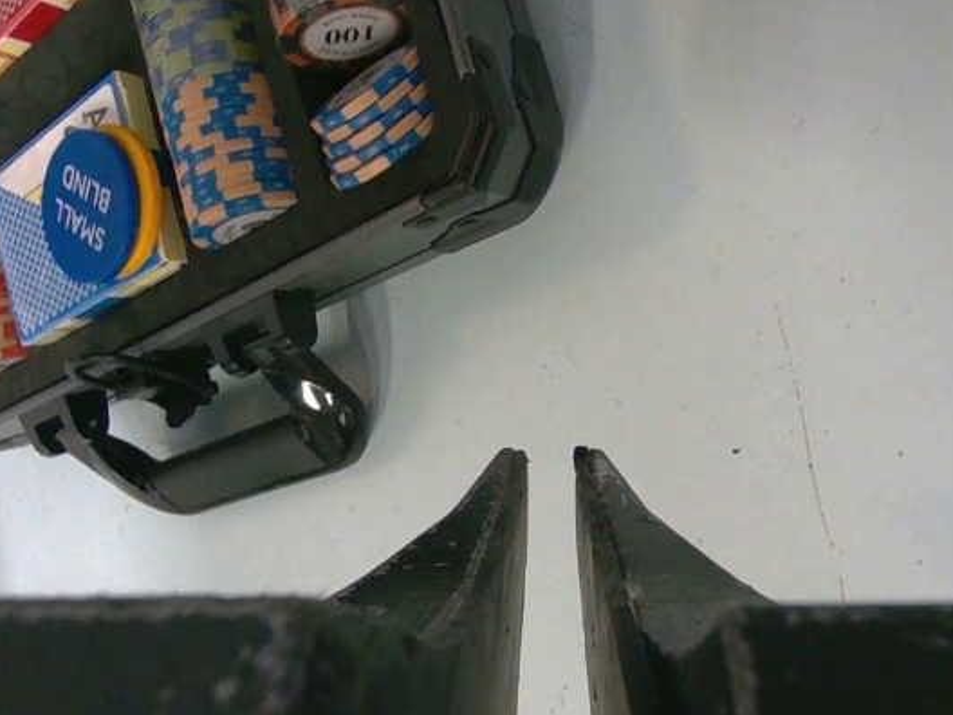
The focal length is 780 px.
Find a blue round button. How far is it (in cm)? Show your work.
Location: (92, 208)
Endpoints: (91, 130), (91, 282)
Span in pixels = 282 - 130 = 152 px
Real span ≈ 4.9 cm
Depth = focal length * real span / span in pixels = 780 * 4.9 / 152 = 25.1 cm
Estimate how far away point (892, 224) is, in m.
0.20
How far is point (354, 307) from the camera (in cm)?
28.8
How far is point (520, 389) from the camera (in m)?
0.26
